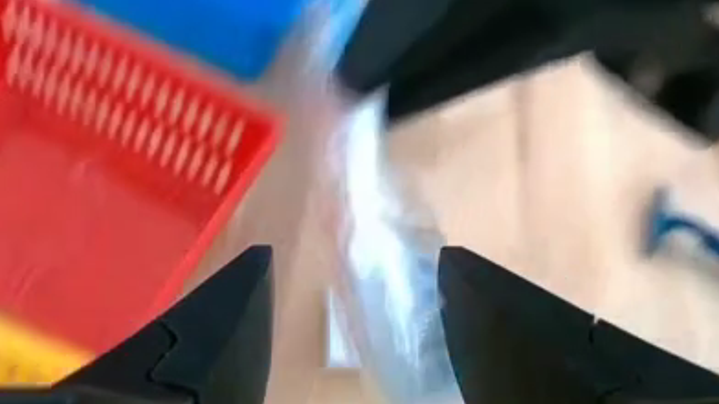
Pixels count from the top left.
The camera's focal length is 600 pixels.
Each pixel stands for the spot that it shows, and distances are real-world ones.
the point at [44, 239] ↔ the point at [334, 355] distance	128 millimeters
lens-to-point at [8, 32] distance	243 millimeters
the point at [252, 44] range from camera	287 millimeters
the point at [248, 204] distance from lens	275 millimeters
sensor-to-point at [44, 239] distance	234 millimeters
